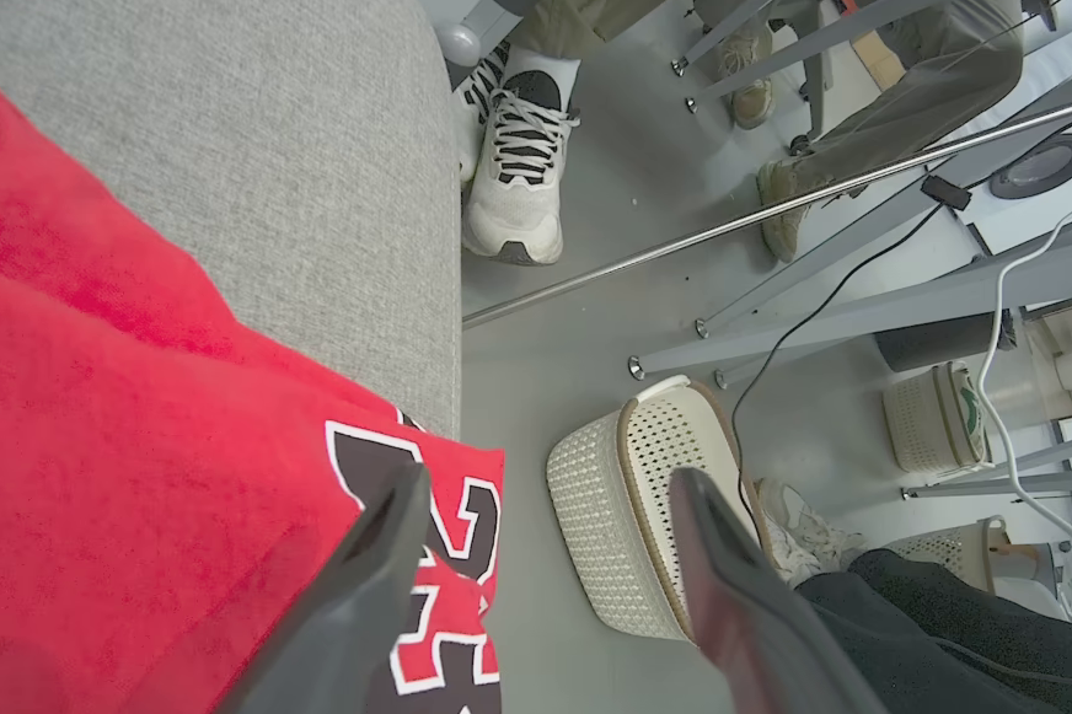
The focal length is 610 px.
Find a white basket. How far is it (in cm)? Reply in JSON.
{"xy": [934, 400], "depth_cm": 161.8}
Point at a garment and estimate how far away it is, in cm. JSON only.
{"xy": [60, 470], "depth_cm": 10.7}
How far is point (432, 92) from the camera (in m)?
0.268
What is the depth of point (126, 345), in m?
0.119
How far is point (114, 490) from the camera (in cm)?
11.3
